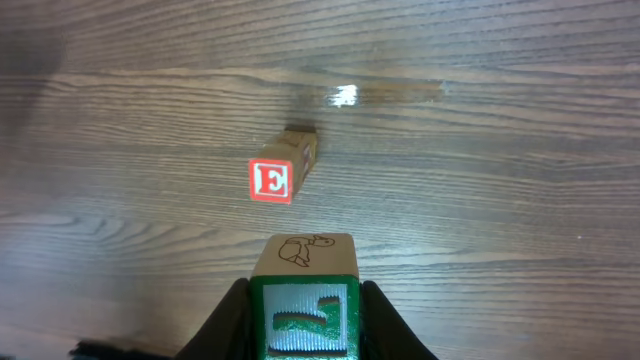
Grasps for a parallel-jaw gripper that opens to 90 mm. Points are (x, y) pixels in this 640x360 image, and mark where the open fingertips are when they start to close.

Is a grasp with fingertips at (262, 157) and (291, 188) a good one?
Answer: No

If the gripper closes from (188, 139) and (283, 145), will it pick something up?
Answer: No

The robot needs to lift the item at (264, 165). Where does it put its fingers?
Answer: [[236, 158], [334, 166]]

